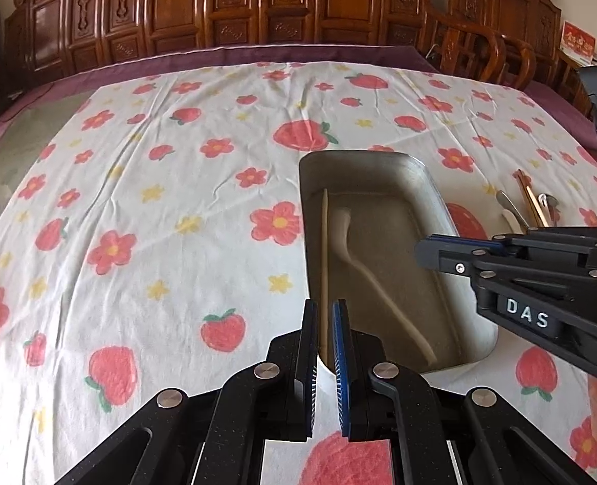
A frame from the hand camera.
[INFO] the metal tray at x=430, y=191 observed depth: 26.5 centimeters
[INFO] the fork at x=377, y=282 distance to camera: 25.7 centimeters
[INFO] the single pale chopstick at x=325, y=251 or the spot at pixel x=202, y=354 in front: The spot at pixel x=202, y=354
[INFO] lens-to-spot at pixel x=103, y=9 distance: 87.8 centimeters
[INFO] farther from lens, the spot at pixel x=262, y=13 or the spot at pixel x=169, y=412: The spot at pixel x=262, y=13
